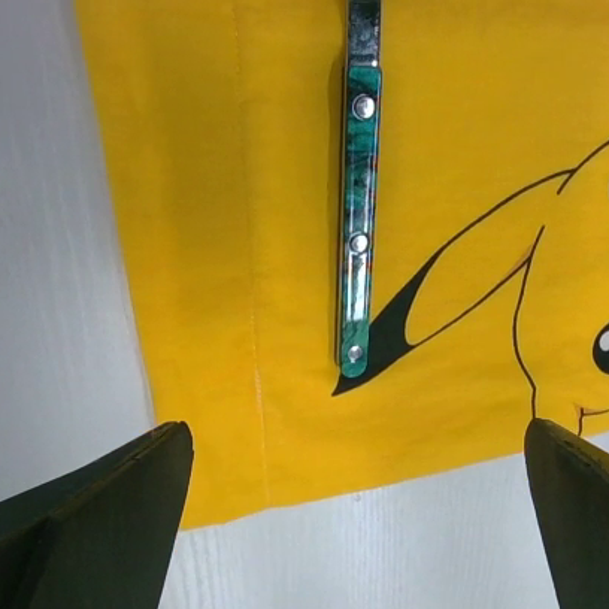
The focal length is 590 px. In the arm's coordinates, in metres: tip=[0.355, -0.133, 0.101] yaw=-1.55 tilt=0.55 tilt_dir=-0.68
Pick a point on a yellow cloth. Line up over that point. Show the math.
Yellow cloth: at (217, 93)
Spot straight below the gripper: (275, 316)
Gap right in the picture ≈ -0.013 m
Gap up in the picture ≈ 0.078 m
Picture right, in the arm's axes = (cos(yaw), sin(yaw)) = (cos(-1.55), sin(-1.55)) = (0.021, -1.000)
Picture up, in the arm's axes = (-sin(yaw), cos(yaw)) = (1.000, 0.021)
Move = gap right × picture right + gap up × picture up = -0.013 × (0.021, -1.000) + 0.078 × (1.000, 0.021) = (0.078, 0.015) m
Target = tip + move = (0.355, -0.133) + (0.078, 0.015) = (0.433, -0.118) m
Length of the move = √(0.078² + 0.015²) = 0.079 m
Already lined up (within 0.02 m)? 0.079 ≥ 0.02, so no
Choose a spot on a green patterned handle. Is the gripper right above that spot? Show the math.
Green patterned handle: at (363, 78)
Spot straight below the gripper: (275, 316)
Gap right in the picture ≈ 0.032 m
Gap up in the picture ≈ 0.082 m
Picture right, in the arm's axes = (cos(yaw), sin(yaw)) = (cos(-1.55), sin(-1.55)) = (0.021, -1.000)
Picture up, in the arm's axes = (-sin(yaw), cos(yaw)) = (1.000, 0.021)
Move = gap right × picture right + gap up × picture up = 0.032 × (0.021, -1.000) + 0.082 × (1.000, 0.021) = (0.083, -0.030) m
Target = tip + move = (0.355, -0.133) + (0.083, -0.030) = (0.438, -0.163) m
Length of the move = √(0.083² + (-0.030)²) = 0.088 m
Lined up (within 0.02 m)? 0.088 ≥ 0.02, so no
